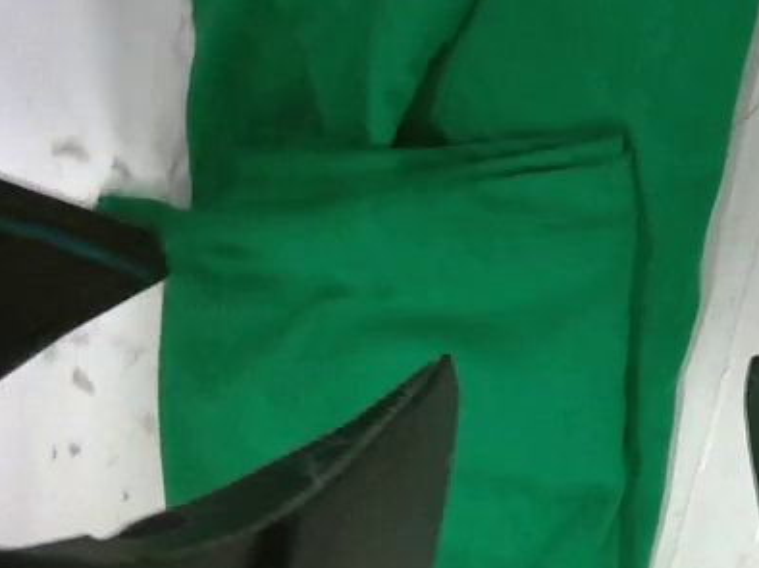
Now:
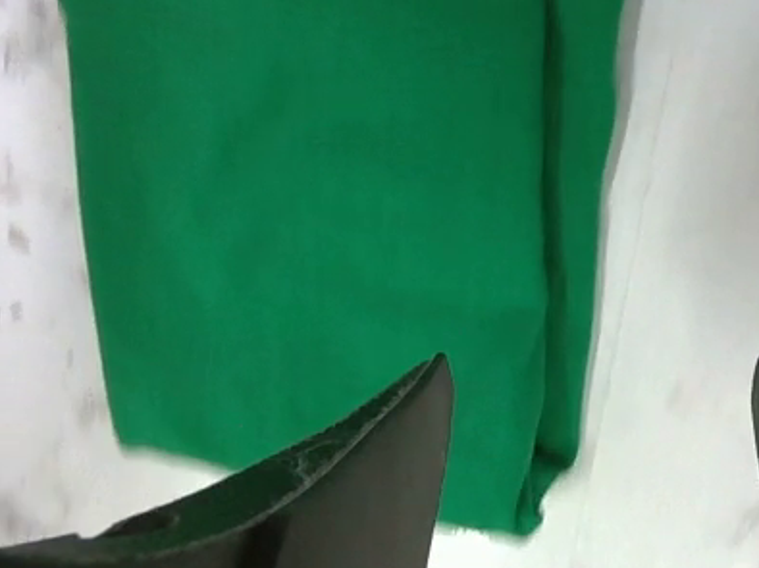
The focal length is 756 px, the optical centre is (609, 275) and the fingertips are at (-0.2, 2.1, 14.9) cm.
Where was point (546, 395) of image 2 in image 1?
[618, 566]
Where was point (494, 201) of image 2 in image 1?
[577, 388]
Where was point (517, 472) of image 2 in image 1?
out of view
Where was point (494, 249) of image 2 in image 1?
[574, 431]
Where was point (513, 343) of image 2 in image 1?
[591, 519]
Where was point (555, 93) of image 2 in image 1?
[641, 291]
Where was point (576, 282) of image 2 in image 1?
[650, 459]
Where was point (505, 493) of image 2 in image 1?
out of view
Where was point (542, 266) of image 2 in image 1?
[622, 447]
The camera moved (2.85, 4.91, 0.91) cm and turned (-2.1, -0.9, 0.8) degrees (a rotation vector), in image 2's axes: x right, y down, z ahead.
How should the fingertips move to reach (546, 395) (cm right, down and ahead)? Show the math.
Same point in image 1: (618, 566)
Lens distortion: small
With the camera's turn undone = (618, 566) rotated by (2.1, 0.9, -0.8) degrees = (634, 534)
Parallax in y = 534 − 395 = 139 px
Pixels from centre = 534 − 275 = 259 px
Depth = (focal length × move down − pixels from centre × move ahead) / parallax = (756 × 4.91 − 259 × 0.91) / 139 = (3711.96 − 235.69) / 139 = 3476.27 / 139 = 25.0 cm
Right of the camera = (x − centre x) × depth / focal length = (546 − 609) × 25.0 / 756 = -2.1 cm
Down from the camera = (y − centre y) × depth / focal length = (395 − 275) × 25.0 / 756 = 4.0 cm
From the fingertips = (right, down, depth) − fingertips = (-2.1, 4.0, 25.0) − (-0.2, 2.1, 14.9) = (-1.9, 1.9, 10.1) cm
Would the fingertips close on that exact spot? no
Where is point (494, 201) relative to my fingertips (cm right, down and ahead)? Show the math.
Same point in image 1: (577, 388)
Lens distortion: small
With the camera's turn undone = (577, 388) rotated by (2.1, 0.9, -0.8) degrees = (590, 360)
Parallax in y = 360 − 201 = 159 px
Pixels from centre = 360 − 275 = 85 px
Depth = (focal length × move down − pixels from centre × move ahead) / parallax = (756 × 4.91 − 85 × 0.91) / 159 = (3711.96 − 77.35) / 159 = 3634.61 / 159 = 22.9 cm
Right of the camera = (x − centre x) × depth / focal length = (494 − 609) × 22.9 / 756 = -3.5 cm
Down from the camera = (y − centre y) × depth / focal length = (201 − 275) × 22.9 / 756 = -2.2 cm
From the fingertips = (right, down, depth) − fingertips = (-3.5, -2.2, 22.9) − (-0.2, 2.1, 14.9) = (-3.3, -4.3, 8.0) cm
Would the fingertips close on that exact spot? no
